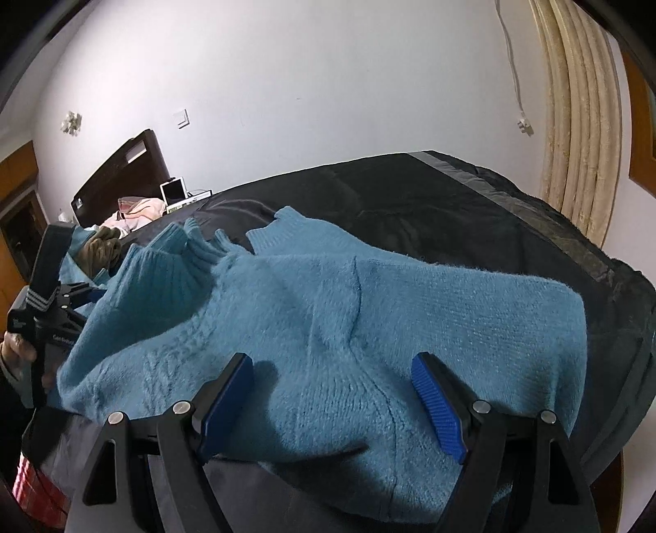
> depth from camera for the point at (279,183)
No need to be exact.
53 cm
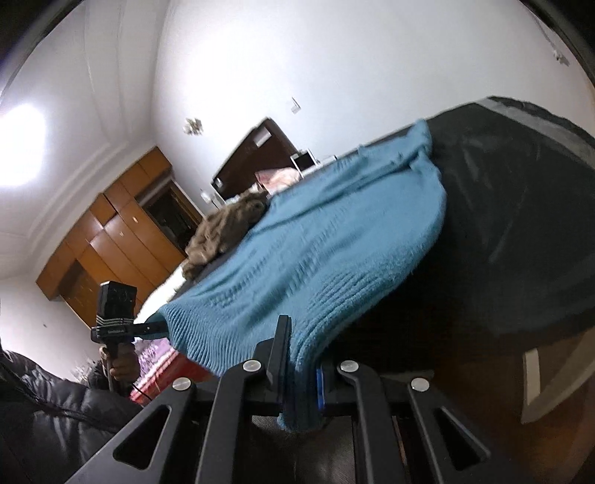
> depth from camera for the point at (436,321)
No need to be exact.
12 cm
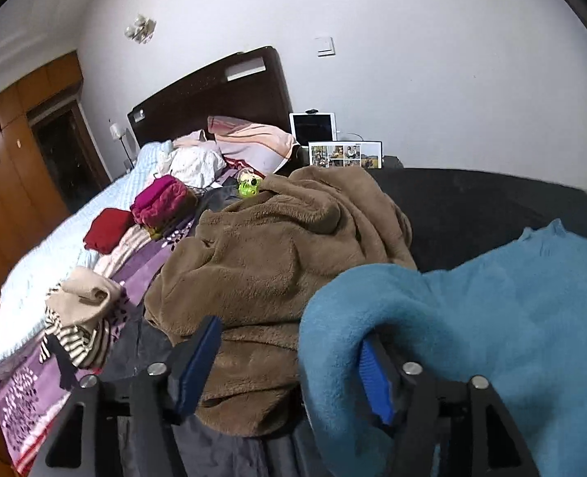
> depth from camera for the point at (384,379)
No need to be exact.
7 cm
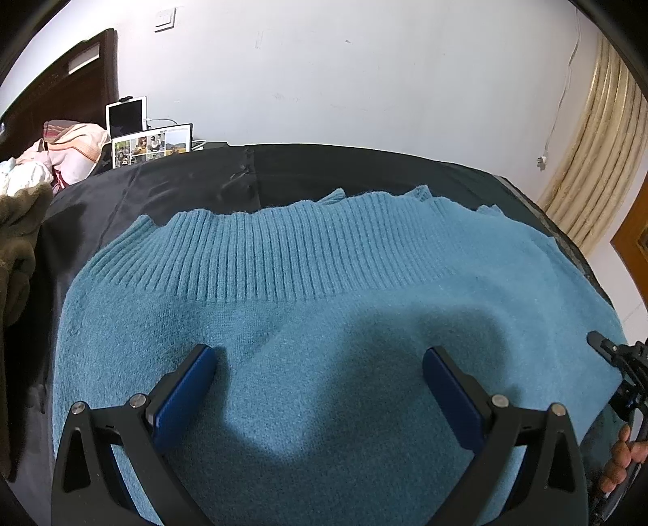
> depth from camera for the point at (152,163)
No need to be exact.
24 cm
